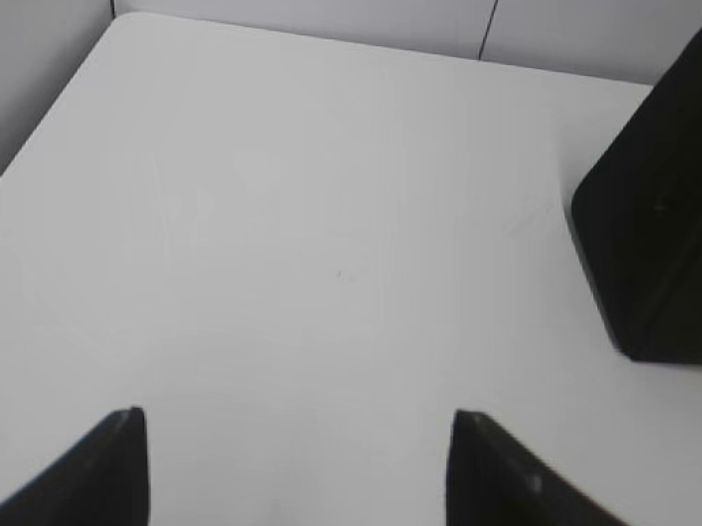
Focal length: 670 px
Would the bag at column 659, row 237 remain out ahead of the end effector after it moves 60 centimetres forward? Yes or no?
No.
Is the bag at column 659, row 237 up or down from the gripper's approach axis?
Down.
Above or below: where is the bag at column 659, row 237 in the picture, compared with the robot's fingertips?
Above.
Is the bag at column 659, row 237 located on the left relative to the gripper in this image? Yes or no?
No.
